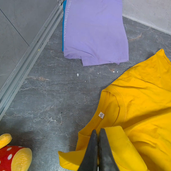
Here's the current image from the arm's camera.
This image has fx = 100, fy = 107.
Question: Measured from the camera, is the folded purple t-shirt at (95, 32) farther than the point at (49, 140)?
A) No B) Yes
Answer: B

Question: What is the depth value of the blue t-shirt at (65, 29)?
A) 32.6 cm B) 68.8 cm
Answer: A

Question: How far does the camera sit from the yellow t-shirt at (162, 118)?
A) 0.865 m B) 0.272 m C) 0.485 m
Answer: B

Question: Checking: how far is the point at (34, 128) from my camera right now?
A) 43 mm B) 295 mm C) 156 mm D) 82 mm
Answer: B

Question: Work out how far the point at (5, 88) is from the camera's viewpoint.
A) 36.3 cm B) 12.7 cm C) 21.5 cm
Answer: A

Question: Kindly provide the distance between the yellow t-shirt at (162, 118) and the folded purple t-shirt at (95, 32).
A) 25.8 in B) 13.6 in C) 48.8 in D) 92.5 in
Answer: B

